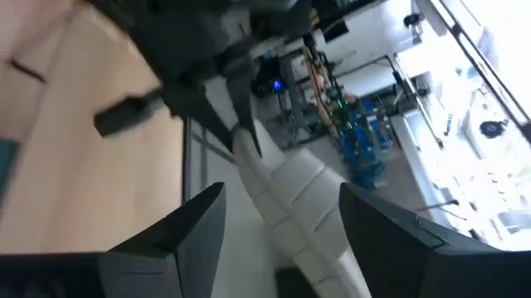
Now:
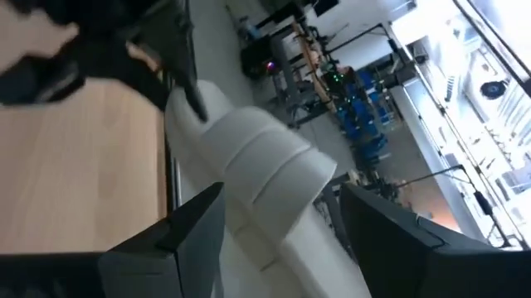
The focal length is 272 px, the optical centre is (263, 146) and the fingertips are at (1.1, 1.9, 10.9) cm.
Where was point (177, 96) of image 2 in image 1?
[246, 138]
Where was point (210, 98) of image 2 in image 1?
[262, 138]
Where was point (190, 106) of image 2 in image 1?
[255, 146]
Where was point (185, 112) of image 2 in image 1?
[253, 152]
